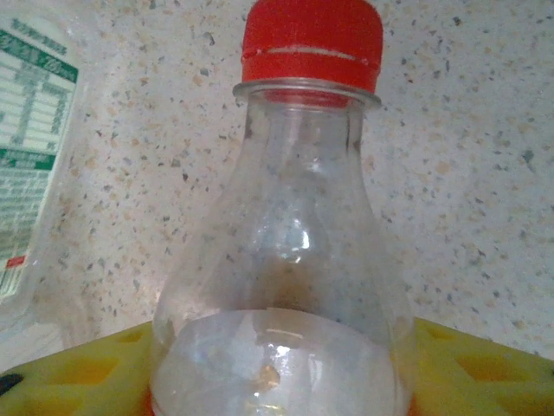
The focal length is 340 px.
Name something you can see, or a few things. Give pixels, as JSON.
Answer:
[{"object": "clear red-capped bottle", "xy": [286, 261]}]

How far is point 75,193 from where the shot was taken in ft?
0.39

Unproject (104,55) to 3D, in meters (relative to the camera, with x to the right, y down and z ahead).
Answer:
(-0.058, -0.052, 0.112)

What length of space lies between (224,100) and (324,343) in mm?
83

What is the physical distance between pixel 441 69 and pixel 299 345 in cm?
9.5

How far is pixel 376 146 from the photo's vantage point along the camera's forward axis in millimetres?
111

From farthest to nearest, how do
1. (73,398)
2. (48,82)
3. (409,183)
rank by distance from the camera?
(409,183)
(48,82)
(73,398)

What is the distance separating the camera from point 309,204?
72 mm

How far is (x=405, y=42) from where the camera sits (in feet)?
0.35

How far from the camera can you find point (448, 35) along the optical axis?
10.5cm

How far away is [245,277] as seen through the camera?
0.223 ft

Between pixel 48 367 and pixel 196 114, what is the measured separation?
81 millimetres

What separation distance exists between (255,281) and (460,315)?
0.290 feet

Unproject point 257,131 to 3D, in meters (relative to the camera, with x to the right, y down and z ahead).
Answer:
(-0.005, -0.018, 0.076)

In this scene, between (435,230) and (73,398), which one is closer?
(73,398)

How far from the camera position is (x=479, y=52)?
10.5 centimetres

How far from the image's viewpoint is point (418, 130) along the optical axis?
0.11 meters

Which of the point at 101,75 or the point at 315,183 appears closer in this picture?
the point at 315,183
